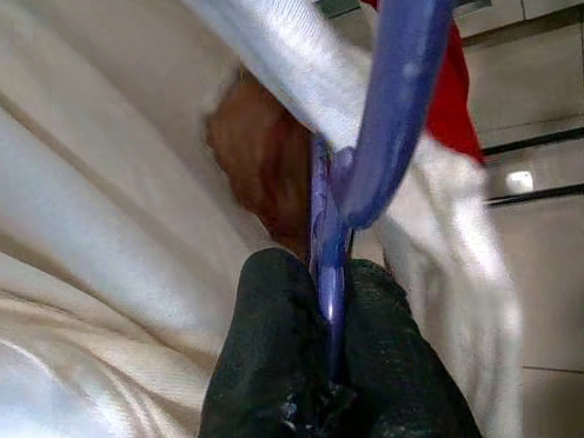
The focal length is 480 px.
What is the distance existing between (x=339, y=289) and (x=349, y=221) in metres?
0.013

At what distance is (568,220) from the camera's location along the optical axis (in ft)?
2.750

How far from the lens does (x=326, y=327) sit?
0.071 m

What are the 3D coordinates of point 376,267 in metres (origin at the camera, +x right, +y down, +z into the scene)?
(0.015, 0.009, 0.084)

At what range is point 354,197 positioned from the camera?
0.210 feet

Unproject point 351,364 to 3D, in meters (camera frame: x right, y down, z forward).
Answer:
(0.008, 0.020, 0.066)

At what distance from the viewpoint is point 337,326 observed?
0.237 ft

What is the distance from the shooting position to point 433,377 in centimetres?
6.3

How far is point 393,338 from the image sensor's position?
68 mm

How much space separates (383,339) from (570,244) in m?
0.881

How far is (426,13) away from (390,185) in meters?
0.021

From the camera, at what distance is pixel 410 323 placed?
0.071 meters

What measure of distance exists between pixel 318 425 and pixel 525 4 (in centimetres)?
120.2

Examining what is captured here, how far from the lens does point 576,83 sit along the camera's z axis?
3.179 feet

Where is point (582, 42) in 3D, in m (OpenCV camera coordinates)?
(0.604, -0.367, 1.017)

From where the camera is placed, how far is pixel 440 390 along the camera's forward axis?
6.2 cm

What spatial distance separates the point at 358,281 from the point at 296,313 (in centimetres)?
1.5
